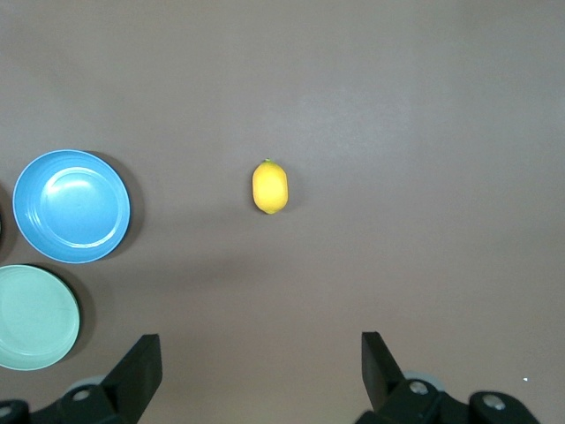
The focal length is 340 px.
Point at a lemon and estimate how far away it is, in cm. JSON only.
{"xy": [269, 177], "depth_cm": 55.4}
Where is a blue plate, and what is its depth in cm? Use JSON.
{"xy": [71, 200], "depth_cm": 60.6}
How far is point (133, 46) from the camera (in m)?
0.58
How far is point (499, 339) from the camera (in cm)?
66.1
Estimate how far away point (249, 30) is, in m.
0.58
